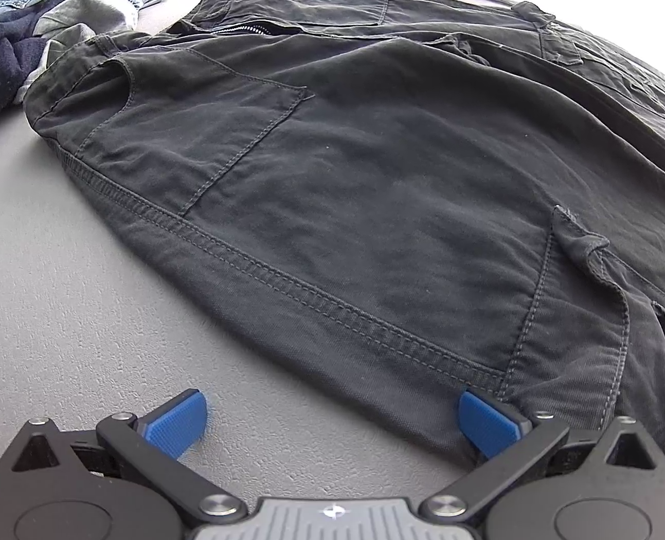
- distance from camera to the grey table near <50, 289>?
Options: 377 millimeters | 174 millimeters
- 174 millimeters
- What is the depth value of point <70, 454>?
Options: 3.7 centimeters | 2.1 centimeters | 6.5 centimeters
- 6.5 centimeters
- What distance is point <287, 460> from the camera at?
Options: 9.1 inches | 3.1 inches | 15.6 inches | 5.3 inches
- 5.3 inches
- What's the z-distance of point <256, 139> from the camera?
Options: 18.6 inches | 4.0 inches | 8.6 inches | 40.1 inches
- 8.6 inches
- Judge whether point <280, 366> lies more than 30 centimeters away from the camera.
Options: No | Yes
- No
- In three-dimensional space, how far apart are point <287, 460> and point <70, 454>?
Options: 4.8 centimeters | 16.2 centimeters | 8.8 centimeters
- 8.8 centimeters
